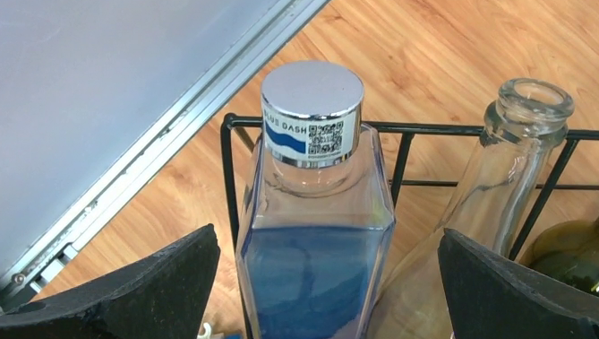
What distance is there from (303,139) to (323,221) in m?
0.04

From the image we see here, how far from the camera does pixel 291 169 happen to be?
13.1 cm

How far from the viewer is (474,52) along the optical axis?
1.307 feet

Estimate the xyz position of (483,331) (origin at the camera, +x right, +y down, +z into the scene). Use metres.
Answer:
(0.051, 0.045, 0.100)

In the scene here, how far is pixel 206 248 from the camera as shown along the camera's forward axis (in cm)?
13.8

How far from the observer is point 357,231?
0.460ft

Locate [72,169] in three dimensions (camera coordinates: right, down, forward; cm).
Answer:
(-21.4, 0.1, 38.4)

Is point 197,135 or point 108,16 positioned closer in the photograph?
point 108,16

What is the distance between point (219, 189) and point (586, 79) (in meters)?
0.40

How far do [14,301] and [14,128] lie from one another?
206mm

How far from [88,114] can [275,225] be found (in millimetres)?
273

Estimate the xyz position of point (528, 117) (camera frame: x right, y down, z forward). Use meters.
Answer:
(0.089, -0.020, 0.144)

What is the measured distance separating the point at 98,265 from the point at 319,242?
312mm

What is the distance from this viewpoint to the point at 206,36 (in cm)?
39.6

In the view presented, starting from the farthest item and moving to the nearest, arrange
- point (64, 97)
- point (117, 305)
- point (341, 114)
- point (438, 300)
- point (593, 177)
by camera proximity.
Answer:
point (593, 177)
point (64, 97)
point (438, 300)
point (341, 114)
point (117, 305)

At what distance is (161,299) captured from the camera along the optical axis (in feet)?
0.33

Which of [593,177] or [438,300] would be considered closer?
[438,300]

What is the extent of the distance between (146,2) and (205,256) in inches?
9.42

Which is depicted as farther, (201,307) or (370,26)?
(370,26)

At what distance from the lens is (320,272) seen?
0.15 meters

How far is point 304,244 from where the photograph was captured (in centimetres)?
14.4

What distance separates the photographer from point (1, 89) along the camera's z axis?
0.856 ft

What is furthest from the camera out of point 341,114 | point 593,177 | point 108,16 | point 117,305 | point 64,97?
point 593,177
